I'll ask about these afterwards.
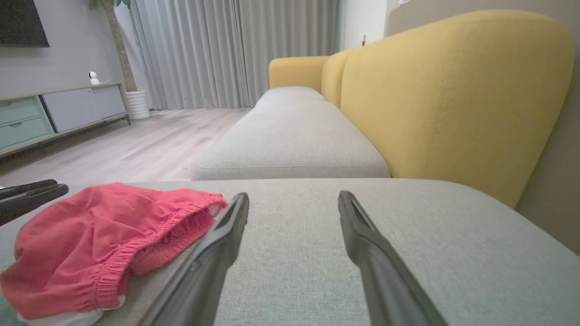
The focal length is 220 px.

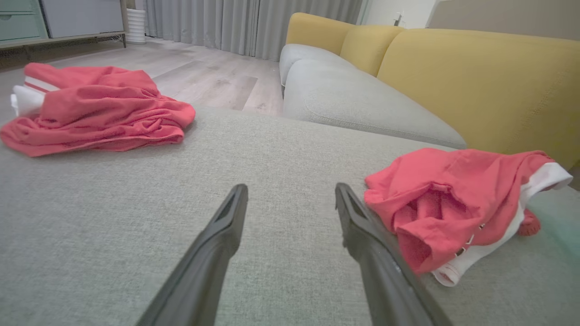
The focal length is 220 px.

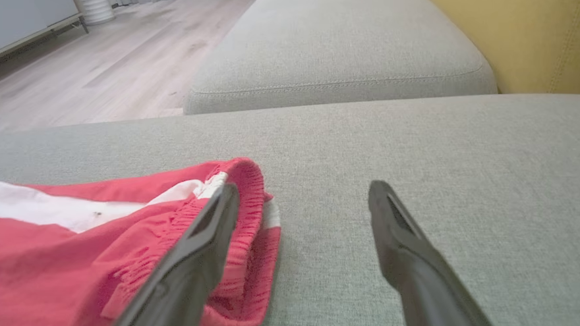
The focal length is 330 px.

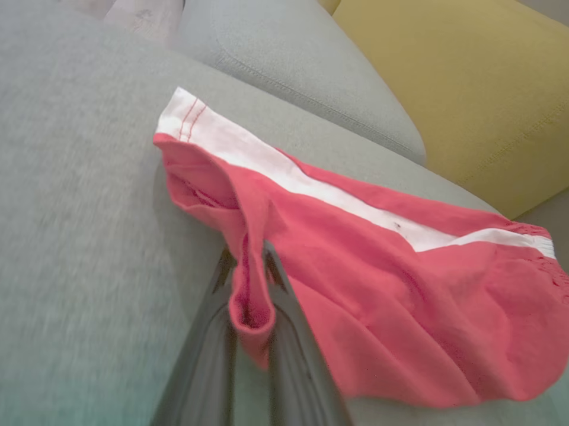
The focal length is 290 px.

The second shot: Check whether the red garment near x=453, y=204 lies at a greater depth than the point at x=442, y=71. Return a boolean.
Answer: false
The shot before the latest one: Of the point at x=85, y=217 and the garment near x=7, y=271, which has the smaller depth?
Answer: The garment near x=7, y=271 is closest.
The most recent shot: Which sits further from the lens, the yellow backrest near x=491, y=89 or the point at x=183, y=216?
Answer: Farther: the yellow backrest near x=491, y=89
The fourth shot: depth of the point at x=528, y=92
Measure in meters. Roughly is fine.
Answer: It's roughly 0.6 metres from the lens.
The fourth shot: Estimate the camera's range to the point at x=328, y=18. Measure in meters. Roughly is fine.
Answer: Approximately 1.1 metres.
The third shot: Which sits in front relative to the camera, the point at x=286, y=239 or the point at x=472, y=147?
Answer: Closer: the point at x=286, y=239
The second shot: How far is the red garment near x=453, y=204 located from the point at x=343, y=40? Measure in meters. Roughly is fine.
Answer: Approximately 2.8 metres.
